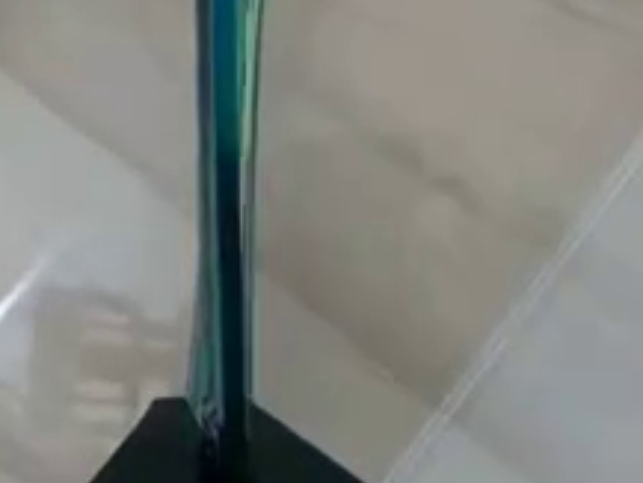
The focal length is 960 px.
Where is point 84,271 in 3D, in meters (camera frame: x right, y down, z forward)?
(-0.041, 0.005, 0.164)

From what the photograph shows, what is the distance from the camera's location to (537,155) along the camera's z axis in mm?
164

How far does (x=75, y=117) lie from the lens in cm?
16.4

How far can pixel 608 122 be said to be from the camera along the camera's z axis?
0.164 meters

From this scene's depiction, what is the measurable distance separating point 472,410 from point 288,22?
0.071 metres

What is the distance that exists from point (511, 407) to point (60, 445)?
0.076 m

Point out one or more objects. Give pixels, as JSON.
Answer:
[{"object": "teal-handled purple-bowled spoon", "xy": [220, 84]}]

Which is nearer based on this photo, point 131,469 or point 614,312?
point 131,469

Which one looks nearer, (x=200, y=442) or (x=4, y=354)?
(x=200, y=442)

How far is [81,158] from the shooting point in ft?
0.538

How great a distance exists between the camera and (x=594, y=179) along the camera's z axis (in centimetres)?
16.4

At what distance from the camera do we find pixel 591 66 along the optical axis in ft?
0.536

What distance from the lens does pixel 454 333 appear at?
164mm

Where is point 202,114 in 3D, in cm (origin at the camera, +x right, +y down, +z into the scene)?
(-2.0, -2.1, 15.7)

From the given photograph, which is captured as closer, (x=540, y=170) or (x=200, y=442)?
(x=200, y=442)

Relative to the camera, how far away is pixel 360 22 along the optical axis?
0.164 m

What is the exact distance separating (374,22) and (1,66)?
0.211 feet

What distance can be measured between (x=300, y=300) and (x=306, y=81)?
37 mm
